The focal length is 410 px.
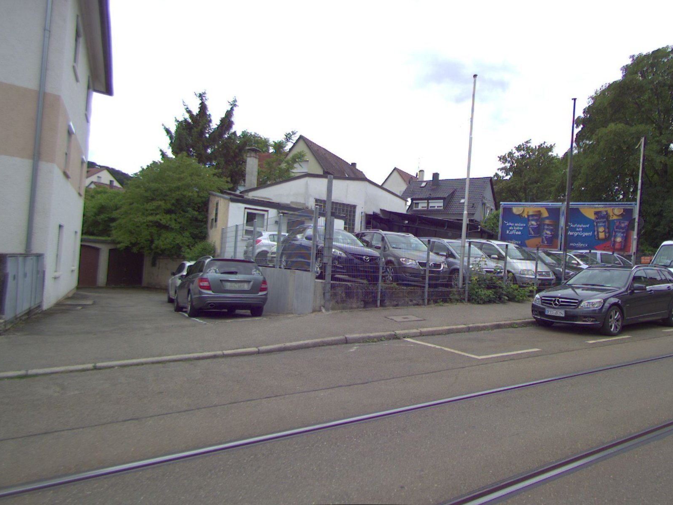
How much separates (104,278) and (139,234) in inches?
142

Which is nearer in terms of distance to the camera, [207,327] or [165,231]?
[207,327]

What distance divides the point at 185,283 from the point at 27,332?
2.83 metres

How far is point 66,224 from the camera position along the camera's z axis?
14.9m

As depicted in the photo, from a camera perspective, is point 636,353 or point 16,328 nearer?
point 636,353

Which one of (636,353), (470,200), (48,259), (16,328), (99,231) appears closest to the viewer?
(636,353)

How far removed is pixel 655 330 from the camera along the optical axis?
8.37 m

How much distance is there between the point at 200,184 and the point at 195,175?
1.10 meters

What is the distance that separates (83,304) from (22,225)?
11.0 ft

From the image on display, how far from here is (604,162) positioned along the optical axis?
2544 cm

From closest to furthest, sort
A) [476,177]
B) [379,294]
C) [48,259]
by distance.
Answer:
1. [379,294]
2. [48,259]
3. [476,177]

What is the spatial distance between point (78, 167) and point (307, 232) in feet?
41.6

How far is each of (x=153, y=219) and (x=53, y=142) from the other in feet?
44.9

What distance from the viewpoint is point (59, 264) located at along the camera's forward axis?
13759mm

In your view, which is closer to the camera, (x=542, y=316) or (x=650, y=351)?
(x=650, y=351)

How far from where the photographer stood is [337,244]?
9933 mm

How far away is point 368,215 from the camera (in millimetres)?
25141

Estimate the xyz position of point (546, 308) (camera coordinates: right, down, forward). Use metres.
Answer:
(4.70, 1.19, 8.96)

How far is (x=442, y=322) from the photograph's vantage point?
8.78 m

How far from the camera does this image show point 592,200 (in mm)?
26368

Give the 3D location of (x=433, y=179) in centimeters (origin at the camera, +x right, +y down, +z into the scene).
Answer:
(1118, -802, 4679)

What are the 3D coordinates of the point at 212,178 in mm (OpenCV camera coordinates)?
(-7259, -4196, 25012)

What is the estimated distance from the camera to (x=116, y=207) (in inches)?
912
